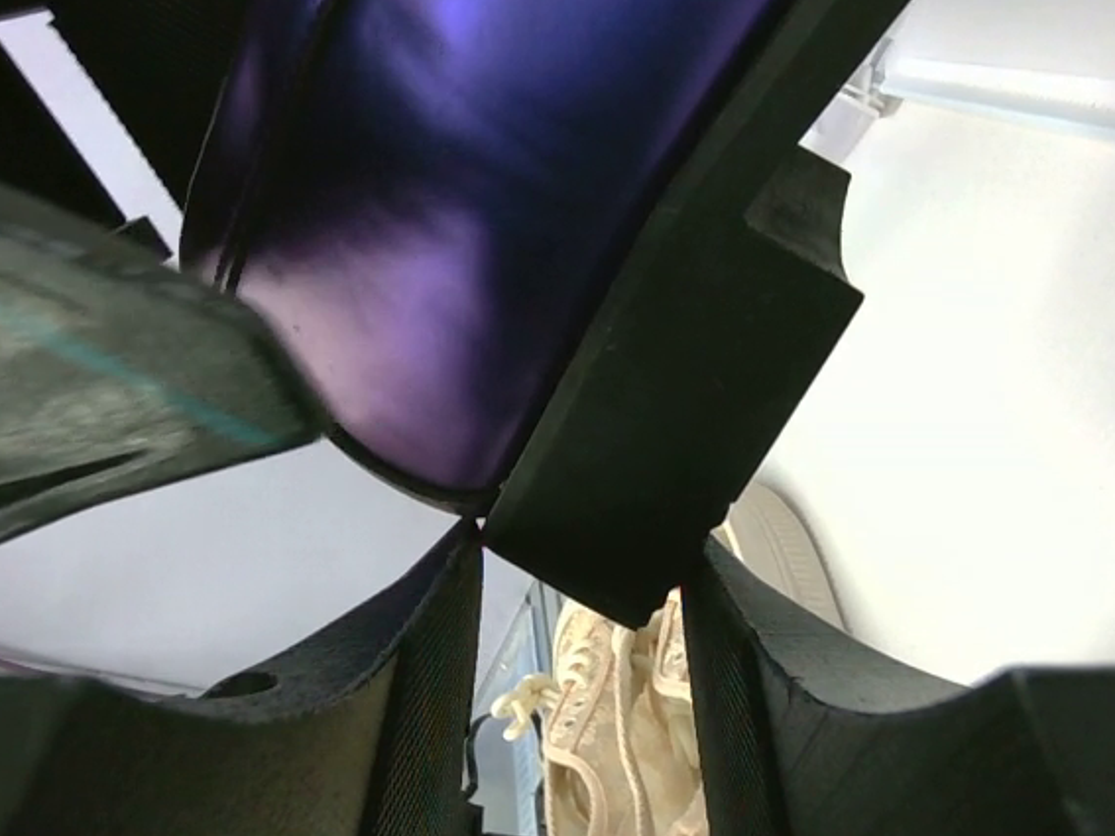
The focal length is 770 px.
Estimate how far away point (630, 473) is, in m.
0.114
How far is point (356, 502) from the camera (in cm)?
68.2
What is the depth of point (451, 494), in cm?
12.4
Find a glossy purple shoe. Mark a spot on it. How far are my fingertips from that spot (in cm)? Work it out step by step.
Where the fingertips would meet: pixel (582, 532), depth ≈ 14.9 cm
Glossy purple shoe: pixel (453, 128), depth ≈ 9.1 cm
Forward = object depth - fingertip depth = 9.1 - 14.9 = -5.8 cm
Right of the fingertips ≈ -1.5 cm
Down from the fingertips ≈ -5.6 cm
Distance = sqrt(forward^2 + right^2 + down^2) = sqrt((-5.8)^2 + (-1.5)^2 + (-5.6)^2) = 8.2 cm
